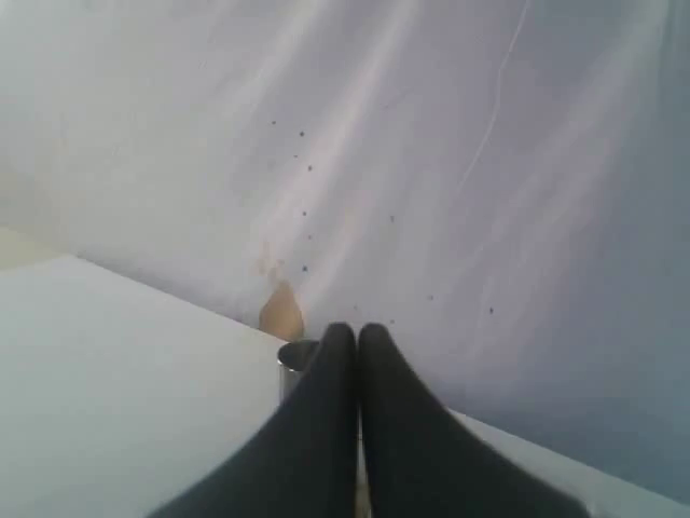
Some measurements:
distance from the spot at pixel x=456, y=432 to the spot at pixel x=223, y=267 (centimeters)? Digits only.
104.8

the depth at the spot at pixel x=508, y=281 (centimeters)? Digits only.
79.2

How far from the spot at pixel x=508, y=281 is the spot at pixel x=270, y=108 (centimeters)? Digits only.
51.0

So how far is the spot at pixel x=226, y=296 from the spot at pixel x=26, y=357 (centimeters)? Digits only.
36.4

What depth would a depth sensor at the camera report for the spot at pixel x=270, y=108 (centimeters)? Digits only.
96.1

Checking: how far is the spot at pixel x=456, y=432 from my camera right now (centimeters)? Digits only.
7.7

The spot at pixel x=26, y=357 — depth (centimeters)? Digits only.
87.2

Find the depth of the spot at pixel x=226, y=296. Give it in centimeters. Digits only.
110.0

